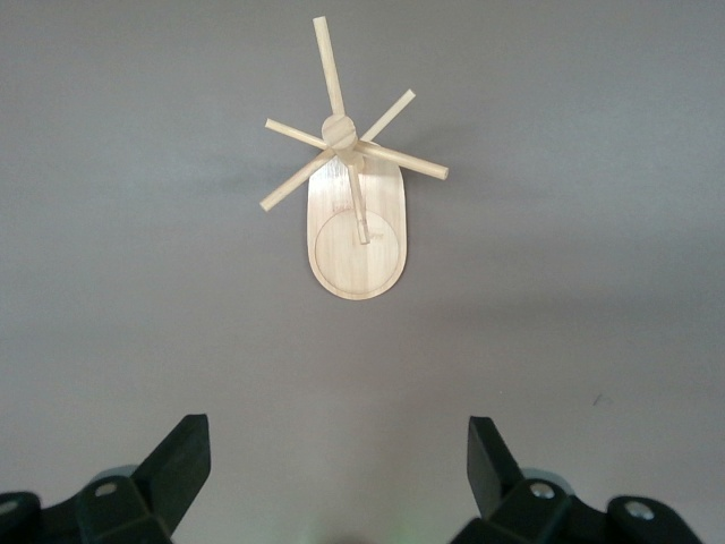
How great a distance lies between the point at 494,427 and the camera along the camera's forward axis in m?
0.139

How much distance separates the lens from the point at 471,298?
0.633 m

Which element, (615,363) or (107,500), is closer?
(107,500)

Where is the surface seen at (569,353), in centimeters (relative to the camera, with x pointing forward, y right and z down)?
(64.4, 30.0, 11.2)

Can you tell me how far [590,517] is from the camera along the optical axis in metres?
0.103

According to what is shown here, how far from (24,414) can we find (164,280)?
1.039ft

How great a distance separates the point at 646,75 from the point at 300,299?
1.836 feet

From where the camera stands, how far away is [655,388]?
651mm

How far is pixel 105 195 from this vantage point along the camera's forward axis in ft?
2.021

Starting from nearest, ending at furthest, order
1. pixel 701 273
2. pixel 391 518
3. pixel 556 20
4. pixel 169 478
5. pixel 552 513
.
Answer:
1. pixel 552 513
2. pixel 169 478
3. pixel 556 20
4. pixel 701 273
5. pixel 391 518

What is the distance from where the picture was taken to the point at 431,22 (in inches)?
22.54

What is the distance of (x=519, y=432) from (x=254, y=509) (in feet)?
1.426

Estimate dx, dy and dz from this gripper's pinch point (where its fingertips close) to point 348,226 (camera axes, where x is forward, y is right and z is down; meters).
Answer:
(0.441, -0.014, -0.132)

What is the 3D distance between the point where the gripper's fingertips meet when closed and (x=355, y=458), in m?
0.559

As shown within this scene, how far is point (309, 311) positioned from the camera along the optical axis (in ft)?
2.099

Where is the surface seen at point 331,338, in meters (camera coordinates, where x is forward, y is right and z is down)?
(0.646, -0.051, 0.090)

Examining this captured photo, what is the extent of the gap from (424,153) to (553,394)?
15.91 inches

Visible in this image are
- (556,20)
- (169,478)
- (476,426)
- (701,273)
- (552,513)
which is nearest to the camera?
(552,513)

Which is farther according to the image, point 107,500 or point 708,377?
point 708,377

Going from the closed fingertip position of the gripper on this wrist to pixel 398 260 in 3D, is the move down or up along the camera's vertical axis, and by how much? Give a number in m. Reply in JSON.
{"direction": "up", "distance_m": 0.086}

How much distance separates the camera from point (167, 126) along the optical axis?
1.965 feet

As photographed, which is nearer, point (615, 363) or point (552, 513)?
point (552, 513)

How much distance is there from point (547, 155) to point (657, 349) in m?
0.330

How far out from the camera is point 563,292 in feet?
2.066

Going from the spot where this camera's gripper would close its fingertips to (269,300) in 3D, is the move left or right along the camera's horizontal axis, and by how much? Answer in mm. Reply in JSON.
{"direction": "left", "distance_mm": 131}

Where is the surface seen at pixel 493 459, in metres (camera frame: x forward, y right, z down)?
(0.122, 0.035, 0.051)

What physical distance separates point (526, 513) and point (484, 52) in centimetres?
60.7
